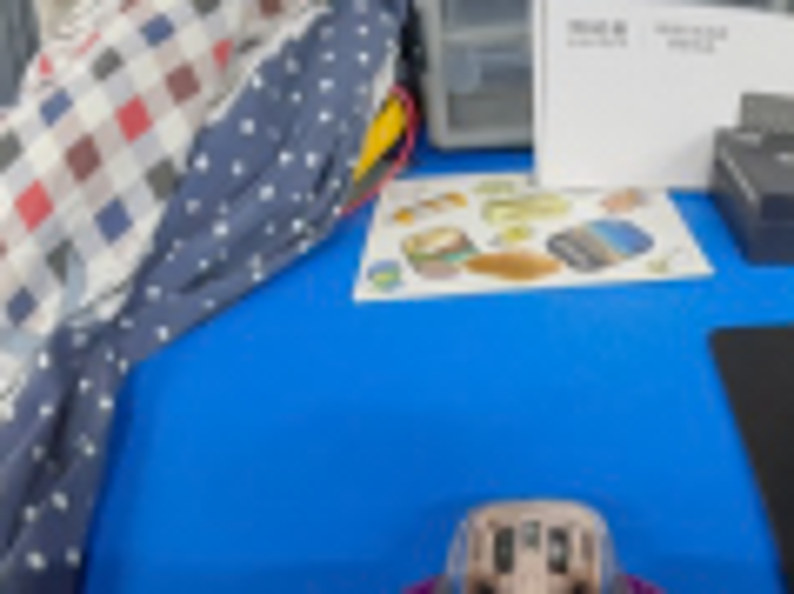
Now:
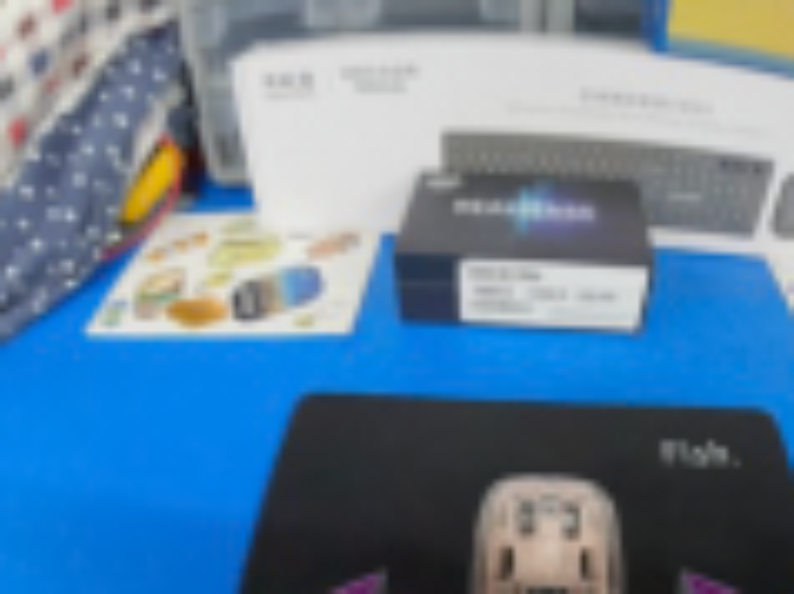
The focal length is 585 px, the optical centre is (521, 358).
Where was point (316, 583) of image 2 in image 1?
out of view
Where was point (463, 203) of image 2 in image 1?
[785, 156]
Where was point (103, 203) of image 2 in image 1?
[345, 151]
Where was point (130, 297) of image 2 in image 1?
[398, 257]
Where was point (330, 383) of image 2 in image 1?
[730, 318]
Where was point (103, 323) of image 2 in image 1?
[372, 286]
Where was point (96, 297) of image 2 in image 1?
[340, 262]
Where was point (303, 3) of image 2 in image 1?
out of view
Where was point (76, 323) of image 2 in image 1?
[326, 289]
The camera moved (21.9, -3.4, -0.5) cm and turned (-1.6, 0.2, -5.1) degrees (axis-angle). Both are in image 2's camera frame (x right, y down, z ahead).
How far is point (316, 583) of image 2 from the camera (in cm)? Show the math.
Match in image 1: out of view, so can't triangulate
Depth: about 22.9 cm
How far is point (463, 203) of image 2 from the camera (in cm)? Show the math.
Match in image 1: (785, 156)
Lens distortion: too large to triangulate
Depth: about 34.7 cm
